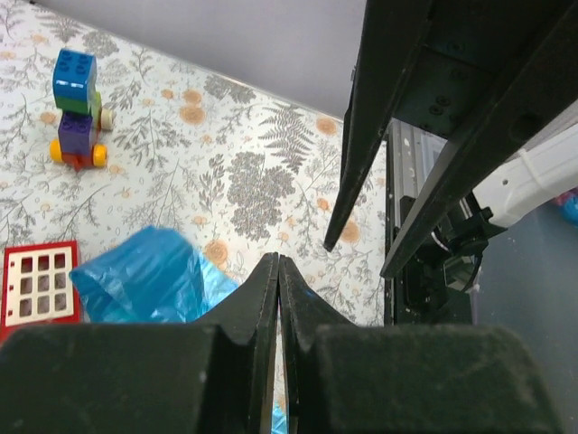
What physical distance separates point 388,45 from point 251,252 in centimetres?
37.5

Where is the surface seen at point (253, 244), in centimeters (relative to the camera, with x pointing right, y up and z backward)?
(-3.8, -3.3, -47.7)

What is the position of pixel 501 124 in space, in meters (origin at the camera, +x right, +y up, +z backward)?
(0.073, 0.032, -0.116)

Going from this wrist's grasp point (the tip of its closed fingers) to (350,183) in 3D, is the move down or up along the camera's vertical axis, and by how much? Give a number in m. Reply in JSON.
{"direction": "up", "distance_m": 0.033}

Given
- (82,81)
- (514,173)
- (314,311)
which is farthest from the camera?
(514,173)

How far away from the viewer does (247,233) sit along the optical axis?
1.583 feet

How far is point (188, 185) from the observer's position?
1.614ft

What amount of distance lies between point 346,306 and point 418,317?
0.378 feet

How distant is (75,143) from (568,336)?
780mm

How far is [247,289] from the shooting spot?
0.10 m

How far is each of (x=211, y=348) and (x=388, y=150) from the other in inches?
27.12

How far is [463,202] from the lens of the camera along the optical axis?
45.9 cm

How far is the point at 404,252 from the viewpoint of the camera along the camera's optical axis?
0.495 ft

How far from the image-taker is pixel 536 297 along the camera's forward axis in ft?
1.95

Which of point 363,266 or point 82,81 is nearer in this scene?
point 82,81

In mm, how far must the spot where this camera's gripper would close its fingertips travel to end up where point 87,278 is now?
279

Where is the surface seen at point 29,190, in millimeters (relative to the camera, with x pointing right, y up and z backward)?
(-303, 36, -420)

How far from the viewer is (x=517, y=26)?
0.369 ft

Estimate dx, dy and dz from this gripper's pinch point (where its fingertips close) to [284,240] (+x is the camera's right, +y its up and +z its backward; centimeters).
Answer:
(0.4, -1.0, -34.7)

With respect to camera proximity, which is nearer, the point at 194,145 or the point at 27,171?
the point at 27,171

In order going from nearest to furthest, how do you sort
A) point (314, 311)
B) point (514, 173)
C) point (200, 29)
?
point (314, 311) < point (514, 173) < point (200, 29)

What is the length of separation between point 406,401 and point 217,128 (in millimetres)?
567

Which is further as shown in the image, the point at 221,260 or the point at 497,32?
the point at 221,260

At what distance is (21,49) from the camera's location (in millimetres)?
521

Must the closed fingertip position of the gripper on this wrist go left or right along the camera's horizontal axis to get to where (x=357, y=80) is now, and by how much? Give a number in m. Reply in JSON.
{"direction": "right", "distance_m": 0.029}

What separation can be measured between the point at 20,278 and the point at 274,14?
0.52 meters

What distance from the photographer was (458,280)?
0.56 m
